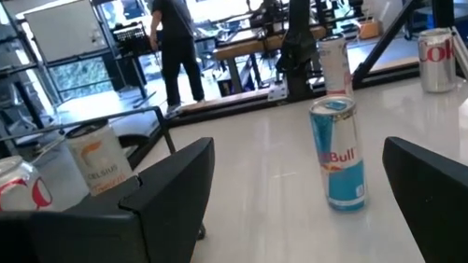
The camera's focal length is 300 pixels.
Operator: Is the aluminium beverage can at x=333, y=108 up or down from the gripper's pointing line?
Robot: Down
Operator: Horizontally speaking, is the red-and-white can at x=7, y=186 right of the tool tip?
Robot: No
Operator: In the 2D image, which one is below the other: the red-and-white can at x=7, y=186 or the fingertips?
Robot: The red-and-white can at x=7, y=186
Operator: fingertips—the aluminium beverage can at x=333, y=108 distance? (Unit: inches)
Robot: Around 9.1 in
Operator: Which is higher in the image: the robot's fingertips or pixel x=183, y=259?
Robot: The robot's fingertips
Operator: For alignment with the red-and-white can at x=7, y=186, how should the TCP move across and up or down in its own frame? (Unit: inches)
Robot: Left: 10.2 in and down: 4.7 in
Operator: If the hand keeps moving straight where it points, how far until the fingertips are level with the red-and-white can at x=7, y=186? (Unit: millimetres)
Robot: Around 139 mm
